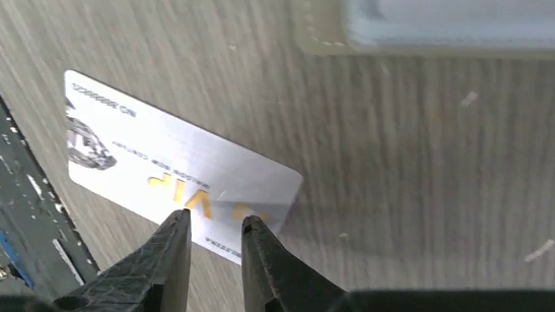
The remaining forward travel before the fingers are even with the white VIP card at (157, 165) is 0.019m.
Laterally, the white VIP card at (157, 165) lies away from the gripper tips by 0.020m to the left.
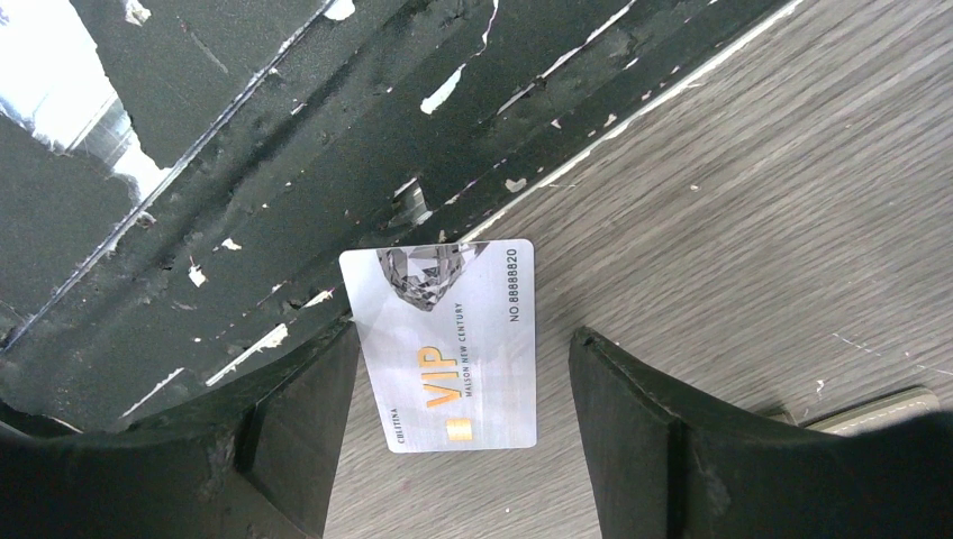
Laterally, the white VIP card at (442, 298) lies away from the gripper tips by 0.005m to the left.
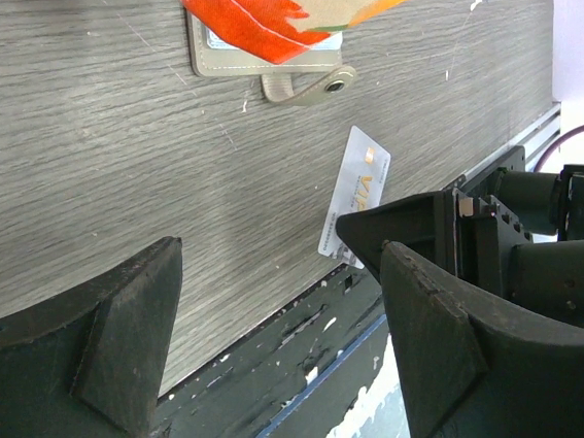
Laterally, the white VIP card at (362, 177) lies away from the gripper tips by 0.053m to the right.
